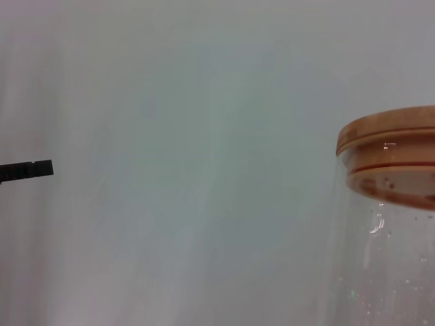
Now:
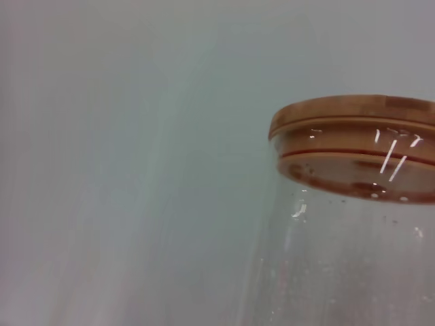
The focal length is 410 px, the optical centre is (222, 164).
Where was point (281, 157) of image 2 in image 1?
[352, 172]
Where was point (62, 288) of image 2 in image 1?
[129, 308]
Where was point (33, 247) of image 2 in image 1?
[101, 267]
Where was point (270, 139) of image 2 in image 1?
[337, 154]
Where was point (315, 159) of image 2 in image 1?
[391, 173]
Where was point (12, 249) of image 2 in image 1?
[81, 269]
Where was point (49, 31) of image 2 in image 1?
[111, 59]
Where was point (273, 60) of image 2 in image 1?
[331, 74]
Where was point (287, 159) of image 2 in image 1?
[358, 175]
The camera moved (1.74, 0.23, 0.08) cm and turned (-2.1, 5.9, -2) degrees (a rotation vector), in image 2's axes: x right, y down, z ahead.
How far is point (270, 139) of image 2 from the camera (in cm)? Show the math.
In image 1: (337, 154)
Lens distortion: small
Without the rotation = (337, 154) rotated by (2.1, -5.9, 2) degrees = (293, 143)
Shift in x = 293 - 270 = 23 px
Pixels from centre = 293 - 222 = 71 px
Depth = (focal length * move right - pixels from centre * move ahead) / shift = (410 * 1.74 - 71 * 0.08) / 23 = (713.4 - 5.68) / 23 = 707.72 / 23 = 30.8 cm
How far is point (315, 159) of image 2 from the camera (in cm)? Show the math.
In image 1: (391, 173)
Lens distortion: small
Without the rotation = (391, 173) rotated by (2.1, -5.9, 2) degrees = (343, 163)
Shift in x = 343 - 315 = 28 px
Pixels from centre = 343 - 222 = 121 px
Depth = (focal length * move right - pixels from centre * move ahead) / shift = (410 * 1.74 - 121 * 0.08) / 28 = (713.4 - 9.68) / 28 = 703.72 / 28 = 25.1 cm
